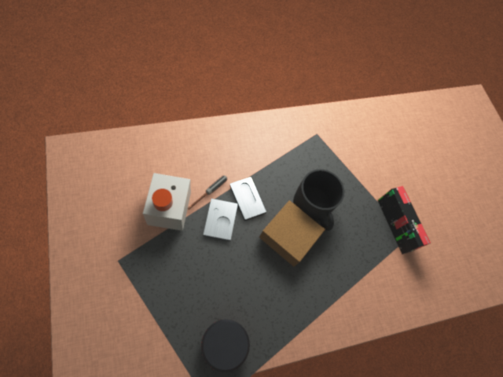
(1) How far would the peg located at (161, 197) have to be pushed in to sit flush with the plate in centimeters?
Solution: 2.5 centimetres
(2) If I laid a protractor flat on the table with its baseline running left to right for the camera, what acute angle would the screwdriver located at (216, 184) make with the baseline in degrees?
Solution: 46°
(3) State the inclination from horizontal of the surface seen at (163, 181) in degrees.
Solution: 0°
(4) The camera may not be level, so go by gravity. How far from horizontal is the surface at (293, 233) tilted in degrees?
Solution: 0°
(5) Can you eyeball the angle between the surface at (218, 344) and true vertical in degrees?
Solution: 90°
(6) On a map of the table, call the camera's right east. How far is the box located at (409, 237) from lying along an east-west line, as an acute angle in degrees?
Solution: 73°
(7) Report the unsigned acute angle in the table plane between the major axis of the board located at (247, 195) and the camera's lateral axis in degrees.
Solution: 67°
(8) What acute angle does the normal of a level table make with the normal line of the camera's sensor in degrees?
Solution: 25°
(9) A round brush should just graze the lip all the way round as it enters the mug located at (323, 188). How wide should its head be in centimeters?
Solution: 8.2 centimetres
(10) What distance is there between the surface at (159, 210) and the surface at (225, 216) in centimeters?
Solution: 13.9 centimetres
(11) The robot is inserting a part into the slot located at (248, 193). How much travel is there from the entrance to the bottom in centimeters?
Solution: 0.8 centimetres
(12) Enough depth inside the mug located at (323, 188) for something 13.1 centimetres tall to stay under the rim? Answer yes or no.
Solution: No
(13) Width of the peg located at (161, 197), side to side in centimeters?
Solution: 3.6 centimetres
